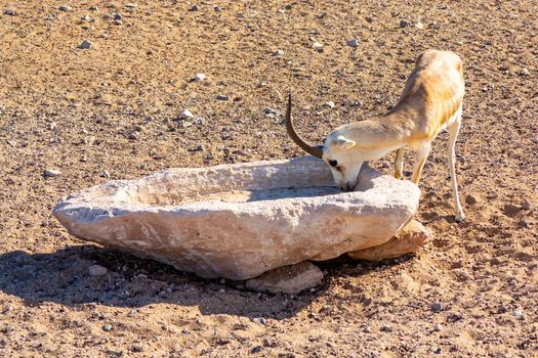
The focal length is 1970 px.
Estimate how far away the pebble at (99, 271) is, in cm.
1529.7
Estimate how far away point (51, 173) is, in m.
19.47
